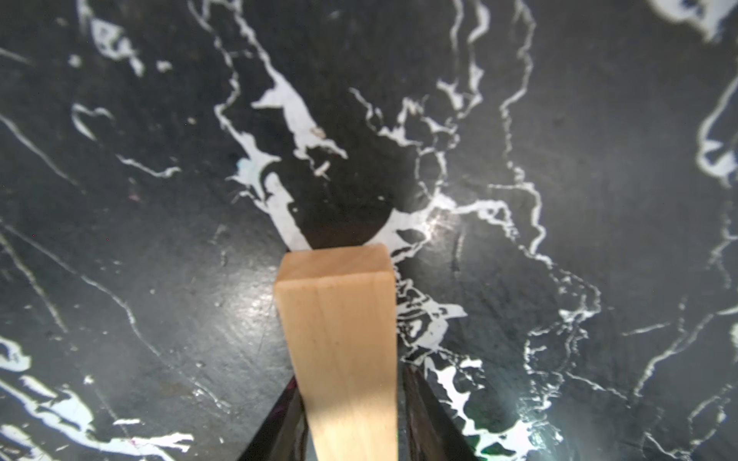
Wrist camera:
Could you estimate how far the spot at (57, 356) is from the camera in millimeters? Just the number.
78
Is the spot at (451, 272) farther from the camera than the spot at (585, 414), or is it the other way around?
spot at (585, 414)
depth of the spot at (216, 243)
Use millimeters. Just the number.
64
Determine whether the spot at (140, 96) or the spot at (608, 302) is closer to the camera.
spot at (140, 96)
